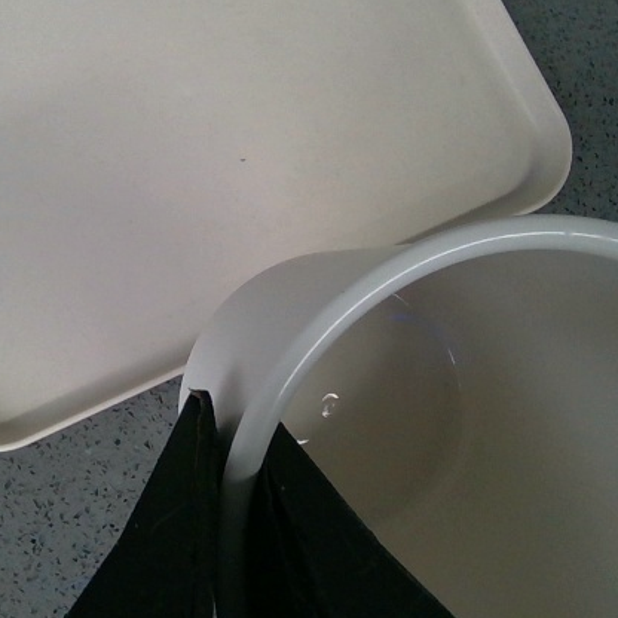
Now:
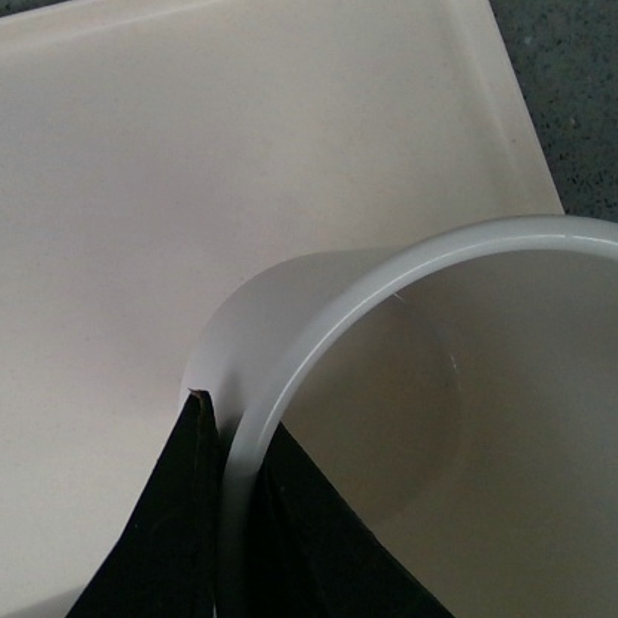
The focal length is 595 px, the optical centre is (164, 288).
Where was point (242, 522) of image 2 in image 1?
on the gripper
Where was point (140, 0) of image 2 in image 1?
out of view
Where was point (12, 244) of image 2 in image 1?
[31, 86]
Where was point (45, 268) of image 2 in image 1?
[61, 102]
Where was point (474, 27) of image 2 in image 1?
out of view
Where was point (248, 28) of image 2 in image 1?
out of view
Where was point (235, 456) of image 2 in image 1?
on the gripper
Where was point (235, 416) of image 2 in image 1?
on the gripper
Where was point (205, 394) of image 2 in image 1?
on the gripper
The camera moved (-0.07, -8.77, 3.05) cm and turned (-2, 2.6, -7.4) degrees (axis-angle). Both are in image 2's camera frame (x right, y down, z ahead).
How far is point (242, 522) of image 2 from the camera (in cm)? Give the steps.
Match in image 1: it moves with the camera, so can't triangulate
Depth ≈ 7.7 cm
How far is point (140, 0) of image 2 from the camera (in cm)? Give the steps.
Match in image 1: out of view, so can't triangulate
Depth ≈ 23.4 cm
